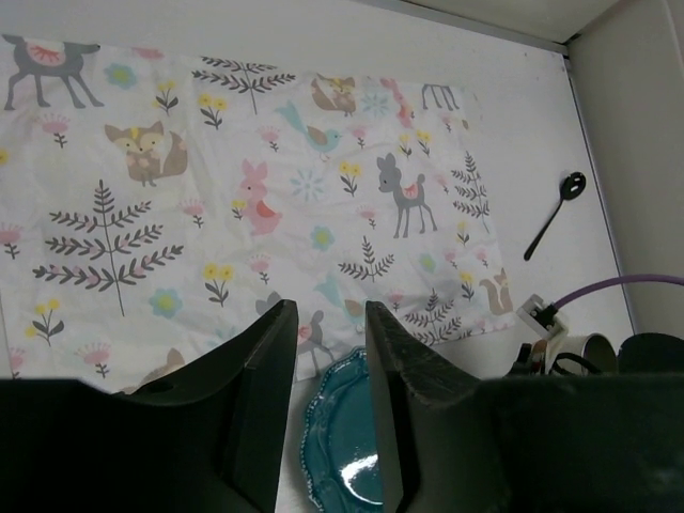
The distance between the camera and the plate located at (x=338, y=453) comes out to 41.0 centimeters.
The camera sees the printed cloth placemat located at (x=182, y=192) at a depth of 39.1 centimeters.
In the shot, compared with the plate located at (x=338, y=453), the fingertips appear higher.
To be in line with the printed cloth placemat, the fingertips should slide 14.6 centimeters to the left.
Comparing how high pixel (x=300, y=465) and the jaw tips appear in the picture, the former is lower.
